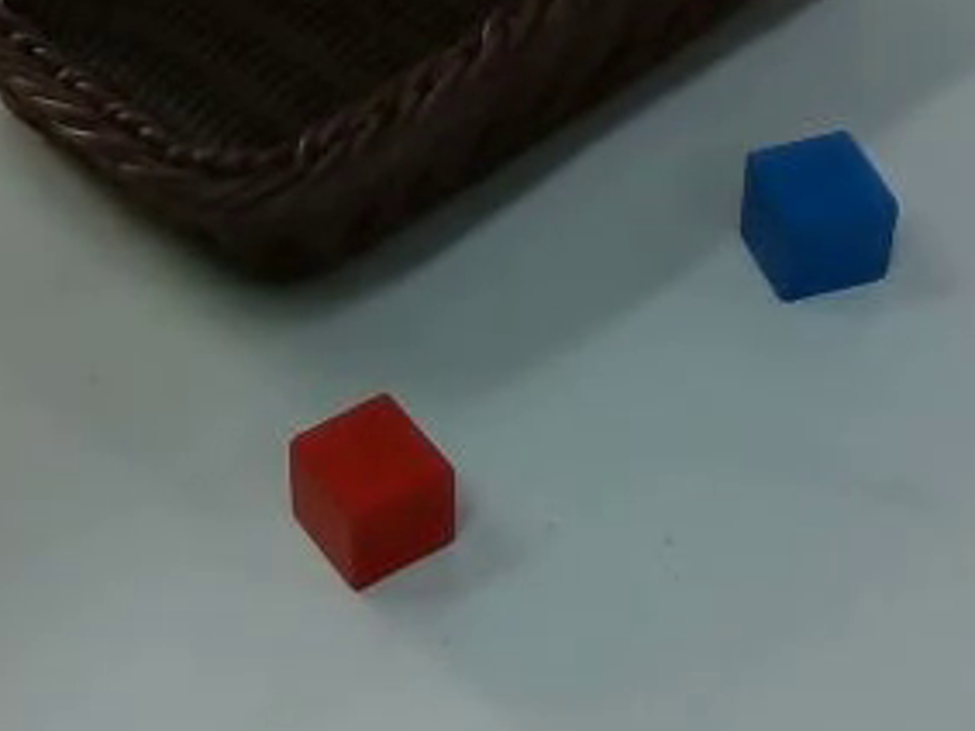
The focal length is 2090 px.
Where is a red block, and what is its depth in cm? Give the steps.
Position in the image: (373, 491)
Endpoints: (335, 418), (412, 564)
Size in pixels = √((412 − 335)² + (564 − 418)²) = 165 px
Real size ≈ 3.9 cm
Distance = focal length × real size / size in pixels = 2090 × 3.9 / 165 = 49.4 cm
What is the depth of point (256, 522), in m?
0.515
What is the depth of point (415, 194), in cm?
56.0
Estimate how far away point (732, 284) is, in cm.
55.3
